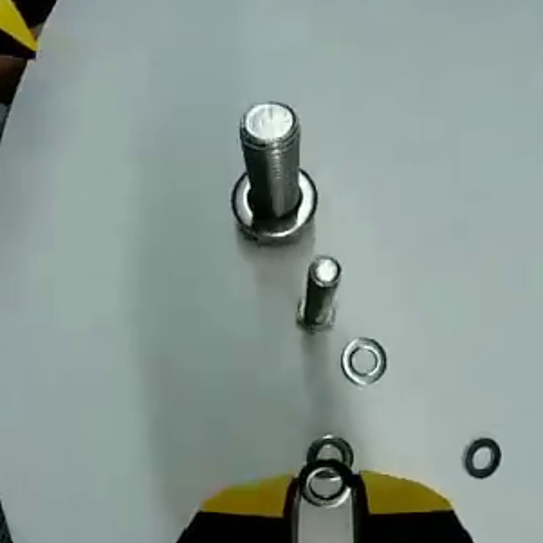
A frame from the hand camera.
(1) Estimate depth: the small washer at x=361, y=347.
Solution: I'd say 16.2 cm.
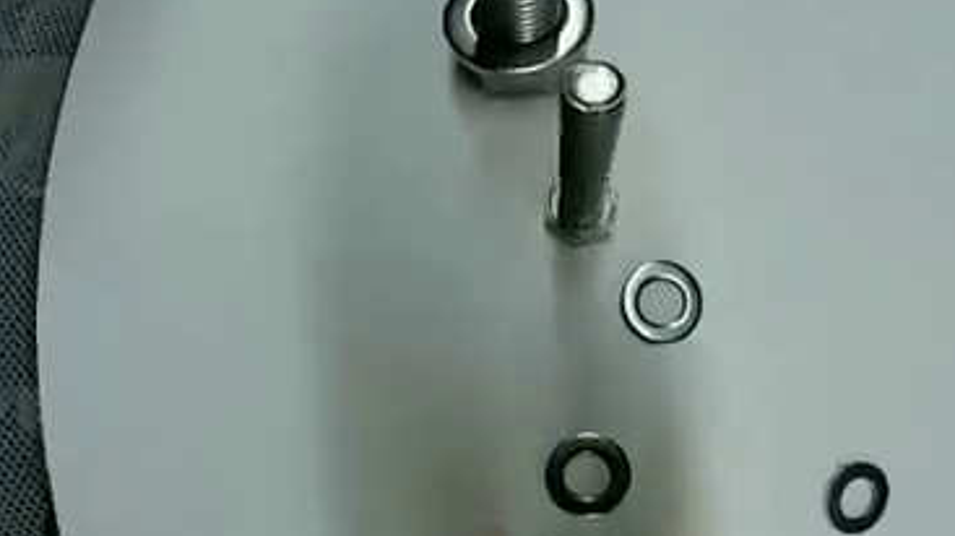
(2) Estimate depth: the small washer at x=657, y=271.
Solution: I'd say 12.7 cm.
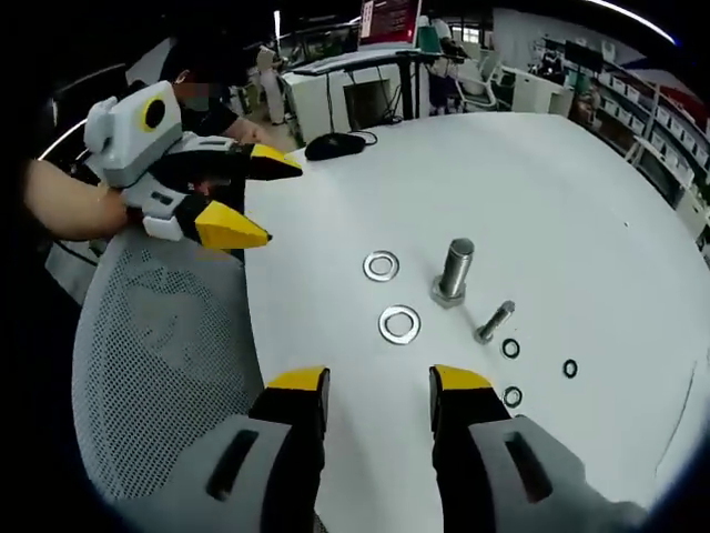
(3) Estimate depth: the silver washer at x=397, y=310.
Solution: I'd say 20.5 cm.
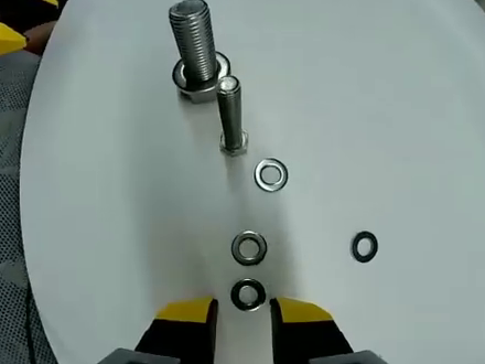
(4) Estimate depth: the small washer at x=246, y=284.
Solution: I'd say 12.3 cm.
